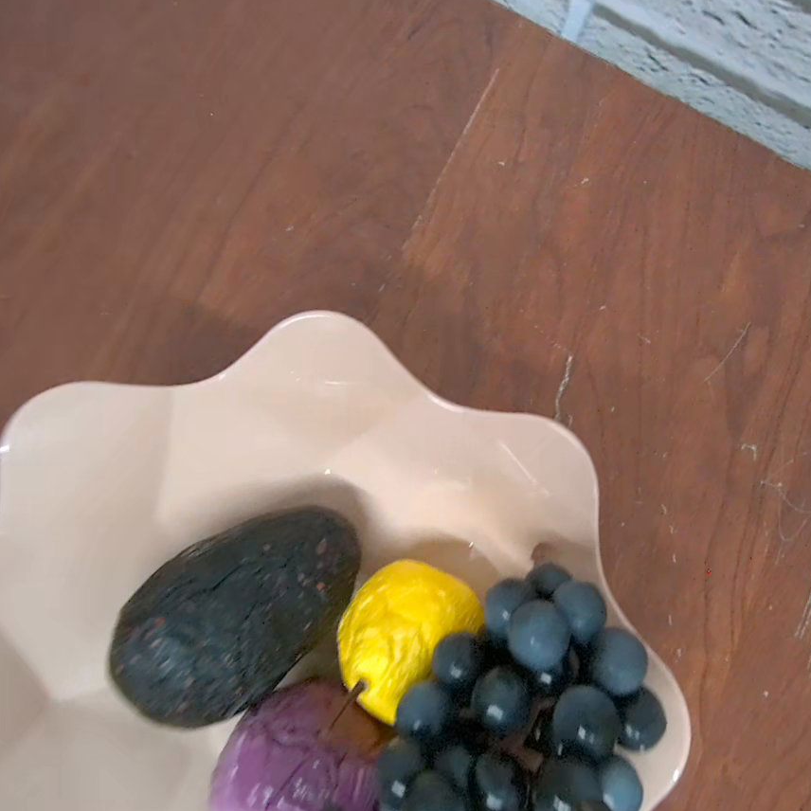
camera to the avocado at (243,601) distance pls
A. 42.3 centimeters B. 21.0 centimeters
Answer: B. 21.0 centimeters
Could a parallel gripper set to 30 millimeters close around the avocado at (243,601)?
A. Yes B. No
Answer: B. No
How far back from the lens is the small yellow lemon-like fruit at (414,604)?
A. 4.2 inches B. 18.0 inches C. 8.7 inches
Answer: C. 8.7 inches
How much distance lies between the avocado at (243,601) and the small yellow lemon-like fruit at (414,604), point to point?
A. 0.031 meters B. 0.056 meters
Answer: B. 0.056 meters
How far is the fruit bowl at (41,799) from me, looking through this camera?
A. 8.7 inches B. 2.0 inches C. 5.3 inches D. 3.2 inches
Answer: A. 8.7 inches
